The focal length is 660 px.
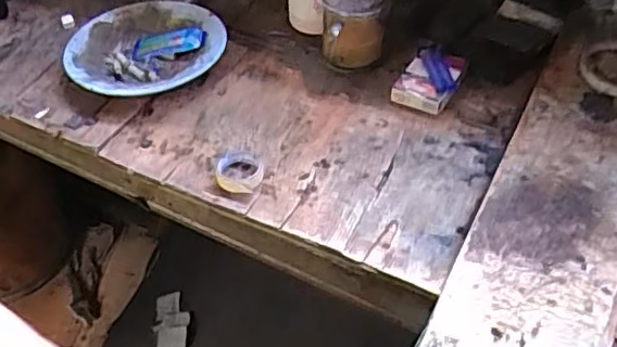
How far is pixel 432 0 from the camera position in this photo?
924 millimetres

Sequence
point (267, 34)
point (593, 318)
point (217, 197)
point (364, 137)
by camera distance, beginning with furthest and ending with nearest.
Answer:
1. point (267, 34)
2. point (364, 137)
3. point (217, 197)
4. point (593, 318)

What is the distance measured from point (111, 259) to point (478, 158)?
1170 mm

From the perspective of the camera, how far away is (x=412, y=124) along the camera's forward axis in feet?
2.42

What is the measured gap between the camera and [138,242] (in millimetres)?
1715

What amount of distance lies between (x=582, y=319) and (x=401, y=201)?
18.9 cm

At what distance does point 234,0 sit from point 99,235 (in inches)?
39.43

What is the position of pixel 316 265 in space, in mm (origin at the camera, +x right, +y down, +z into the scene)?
(7, 92, 663)

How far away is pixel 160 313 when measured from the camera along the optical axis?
151.0 centimetres

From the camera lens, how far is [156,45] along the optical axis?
32.33 inches

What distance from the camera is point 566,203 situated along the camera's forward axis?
631 mm

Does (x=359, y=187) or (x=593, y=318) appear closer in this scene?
(x=593, y=318)

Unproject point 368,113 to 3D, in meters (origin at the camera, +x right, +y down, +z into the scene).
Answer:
(0.066, -0.068, 0.753)

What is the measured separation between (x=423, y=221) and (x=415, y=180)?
57 mm

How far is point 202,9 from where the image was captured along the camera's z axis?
2.772ft

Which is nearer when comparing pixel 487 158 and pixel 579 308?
pixel 579 308

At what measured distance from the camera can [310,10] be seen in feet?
2.71

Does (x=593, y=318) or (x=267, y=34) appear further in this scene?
(x=267, y=34)

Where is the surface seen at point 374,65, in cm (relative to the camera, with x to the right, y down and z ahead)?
(7.8, -13.1, 81.2)

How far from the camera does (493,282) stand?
0.57m

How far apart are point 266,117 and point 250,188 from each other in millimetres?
122

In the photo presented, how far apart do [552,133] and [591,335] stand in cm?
23.5

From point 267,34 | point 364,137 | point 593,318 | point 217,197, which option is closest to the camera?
point 593,318
